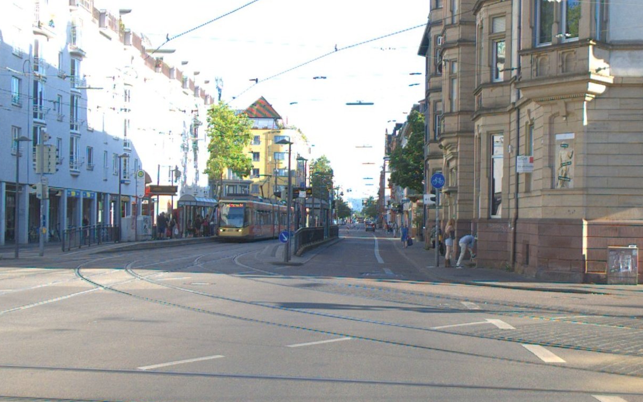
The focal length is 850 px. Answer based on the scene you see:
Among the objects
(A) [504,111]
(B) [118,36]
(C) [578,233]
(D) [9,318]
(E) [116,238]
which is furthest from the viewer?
(B) [118,36]

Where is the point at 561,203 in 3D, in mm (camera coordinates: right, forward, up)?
(6905, 24224, -64)

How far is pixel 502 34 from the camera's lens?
100 feet

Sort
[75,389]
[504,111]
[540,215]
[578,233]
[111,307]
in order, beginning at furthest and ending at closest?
[504,111], [540,215], [578,233], [111,307], [75,389]

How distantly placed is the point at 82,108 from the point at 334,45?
45.5 meters

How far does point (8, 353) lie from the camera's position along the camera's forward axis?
9697 mm

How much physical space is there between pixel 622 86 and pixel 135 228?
31396mm

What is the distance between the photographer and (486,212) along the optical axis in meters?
30.8

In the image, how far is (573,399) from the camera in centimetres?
746

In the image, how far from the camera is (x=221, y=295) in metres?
17.3

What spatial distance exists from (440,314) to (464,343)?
10.7 ft

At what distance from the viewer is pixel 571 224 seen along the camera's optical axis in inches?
938

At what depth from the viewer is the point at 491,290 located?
20403 mm

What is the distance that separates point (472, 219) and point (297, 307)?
18400 mm

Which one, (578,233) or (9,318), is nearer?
(9,318)

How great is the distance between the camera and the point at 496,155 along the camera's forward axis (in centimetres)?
3073

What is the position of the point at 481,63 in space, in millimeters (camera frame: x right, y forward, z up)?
(6165, 32638, 5018)

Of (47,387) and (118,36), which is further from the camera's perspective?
(118,36)

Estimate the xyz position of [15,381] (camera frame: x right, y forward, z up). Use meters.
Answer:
(-2.88, 8.18, -1.62)

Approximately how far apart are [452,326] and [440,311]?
7.96 ft

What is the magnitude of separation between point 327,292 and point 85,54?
47.7 meters

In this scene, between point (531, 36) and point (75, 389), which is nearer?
point (75, 389)

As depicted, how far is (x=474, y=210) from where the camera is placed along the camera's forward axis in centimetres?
3261
